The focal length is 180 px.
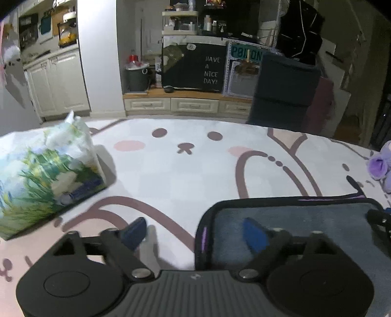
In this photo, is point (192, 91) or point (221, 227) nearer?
point (221, 227)

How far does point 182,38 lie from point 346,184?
68.91 inches

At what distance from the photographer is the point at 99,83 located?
1536mm

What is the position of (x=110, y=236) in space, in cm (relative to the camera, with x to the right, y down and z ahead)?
(-4.6, 3.2, 8.8)

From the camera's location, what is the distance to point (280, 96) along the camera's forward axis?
2.726 feet

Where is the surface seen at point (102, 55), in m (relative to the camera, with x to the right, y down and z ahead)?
(-0.900, -1.187, 1.309)

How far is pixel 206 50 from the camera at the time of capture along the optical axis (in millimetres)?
1414

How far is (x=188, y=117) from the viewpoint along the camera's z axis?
6.053ft

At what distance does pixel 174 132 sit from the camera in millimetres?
288

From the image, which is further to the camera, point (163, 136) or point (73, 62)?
point (73, 62)

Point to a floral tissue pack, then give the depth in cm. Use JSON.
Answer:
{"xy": [46, 180], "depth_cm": 13.5}

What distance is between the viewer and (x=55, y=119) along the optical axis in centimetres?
180.8

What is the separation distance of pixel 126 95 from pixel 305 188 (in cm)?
191.3

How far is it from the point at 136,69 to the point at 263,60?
4.387 feet

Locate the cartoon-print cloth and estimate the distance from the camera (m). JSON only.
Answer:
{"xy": [195, 170], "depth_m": 0.229}

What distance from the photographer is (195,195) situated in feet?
0.67

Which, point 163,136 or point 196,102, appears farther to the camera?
point 196,102

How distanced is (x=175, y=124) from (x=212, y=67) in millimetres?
1588

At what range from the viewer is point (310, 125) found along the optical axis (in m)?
1.57
